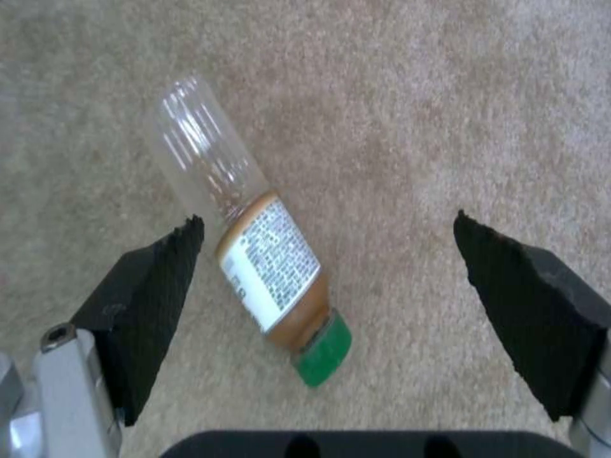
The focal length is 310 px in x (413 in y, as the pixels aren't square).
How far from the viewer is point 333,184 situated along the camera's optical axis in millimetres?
230

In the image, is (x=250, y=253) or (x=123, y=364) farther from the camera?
(x=250, y=253)

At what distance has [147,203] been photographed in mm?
204

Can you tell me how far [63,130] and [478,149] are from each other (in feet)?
1.010

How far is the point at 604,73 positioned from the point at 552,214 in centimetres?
13.1

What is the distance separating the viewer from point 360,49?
25.1 centimetres

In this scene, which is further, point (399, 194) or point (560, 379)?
point (399, 194)

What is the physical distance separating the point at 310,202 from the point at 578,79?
0.901 ft

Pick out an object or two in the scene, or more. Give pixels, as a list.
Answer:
- clear bottle (255, 254)

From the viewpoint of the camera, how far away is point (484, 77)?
0.269m

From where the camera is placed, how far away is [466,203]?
0.248 meters

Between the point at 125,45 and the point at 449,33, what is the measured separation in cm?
26.0

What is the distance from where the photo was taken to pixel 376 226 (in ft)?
0.758

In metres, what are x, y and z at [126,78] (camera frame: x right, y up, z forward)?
(-0.123, 0.078, 0.213)

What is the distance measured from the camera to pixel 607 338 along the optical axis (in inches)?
2.84

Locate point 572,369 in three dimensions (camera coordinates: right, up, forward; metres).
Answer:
(0.065, -0.026, 0.075)

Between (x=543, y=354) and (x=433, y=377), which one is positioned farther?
(x=433, y=377)

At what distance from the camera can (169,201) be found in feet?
0.681
